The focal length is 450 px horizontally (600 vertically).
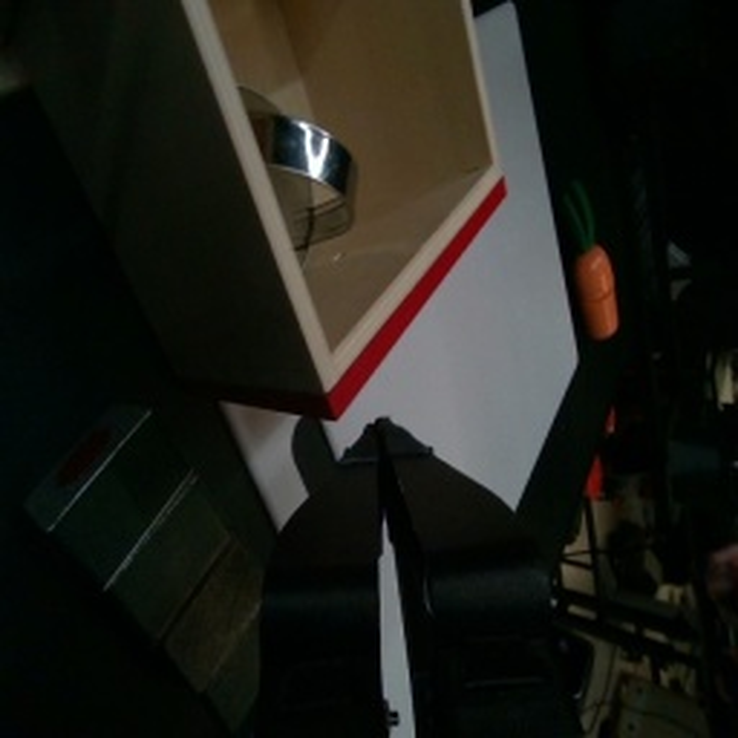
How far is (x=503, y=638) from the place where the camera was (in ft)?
0.23
